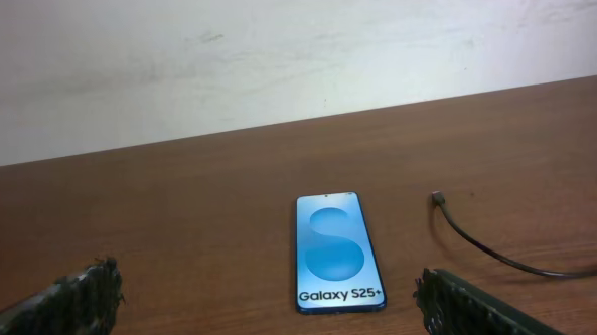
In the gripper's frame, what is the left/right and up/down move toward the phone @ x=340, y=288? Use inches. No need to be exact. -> right 2 inches; down 6 inches
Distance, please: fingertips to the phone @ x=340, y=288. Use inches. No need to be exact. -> 8 inches
